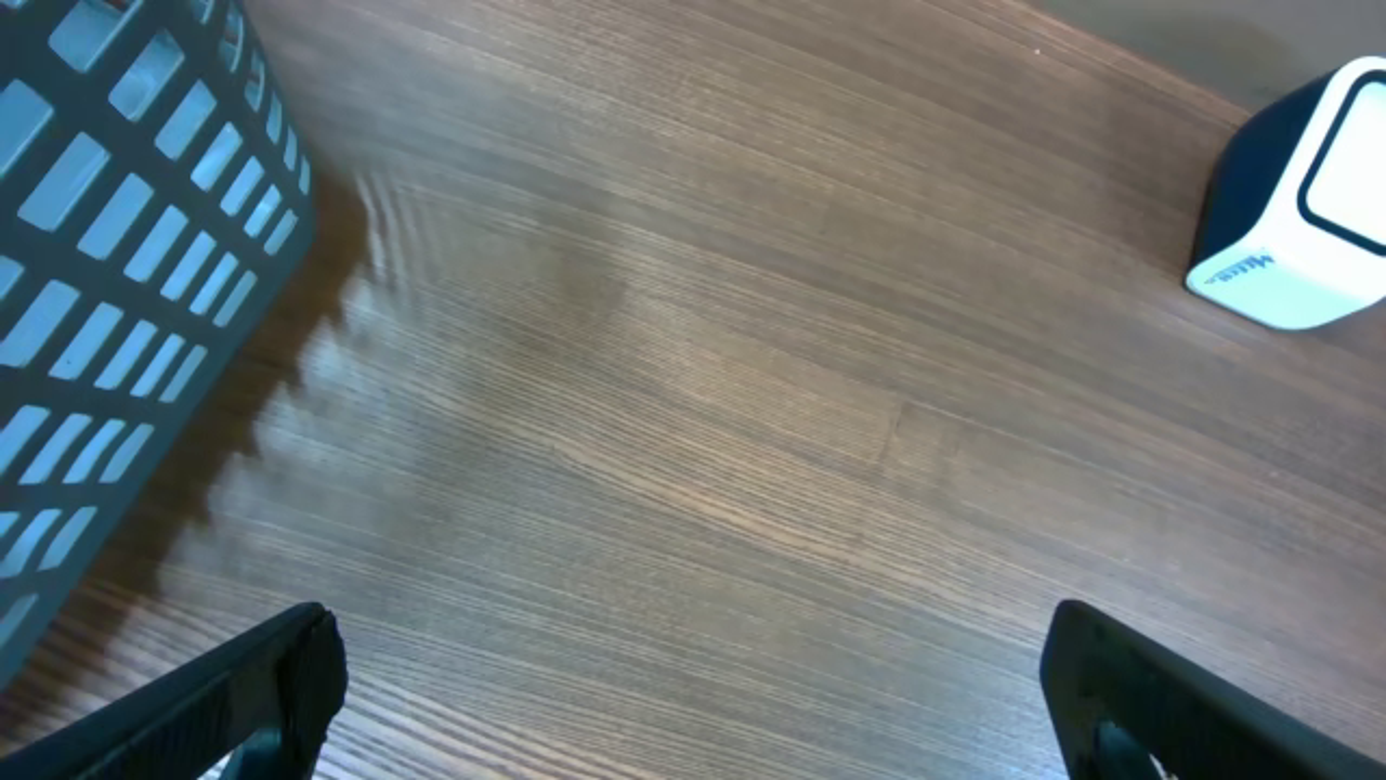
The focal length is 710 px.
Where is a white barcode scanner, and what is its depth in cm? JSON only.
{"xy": [1291, 230], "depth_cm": 37.1}
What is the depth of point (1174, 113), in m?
0.45
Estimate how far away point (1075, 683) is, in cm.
8.7
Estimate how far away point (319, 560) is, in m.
0.32
